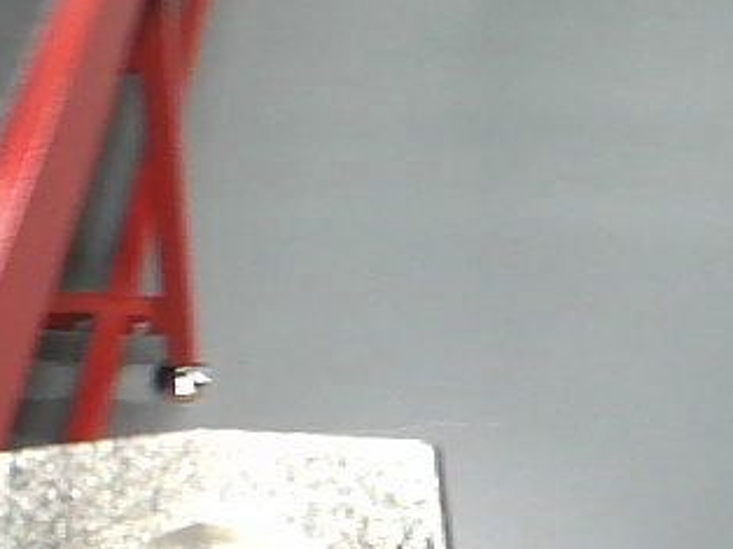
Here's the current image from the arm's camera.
Query: Depth check: is the spot at [617, 517] in front of the spot seen at [33, 202] from the camera's point of view? Reply YES or NO.
Result: NO.
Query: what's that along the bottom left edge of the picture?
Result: a pale speckled slab
Query: camera to the spot at [243, 244] distance pls
Give it in m. Digits only.
Result: 1.94
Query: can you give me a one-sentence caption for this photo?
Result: a slightly blurry view of a red frame and a speckled surface against a plain grey background.
Query: Depth reading at the spot at [253, 276], in m? Digits only.
Result: 1.89
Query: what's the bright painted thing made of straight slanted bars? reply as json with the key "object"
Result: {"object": "red frame"}
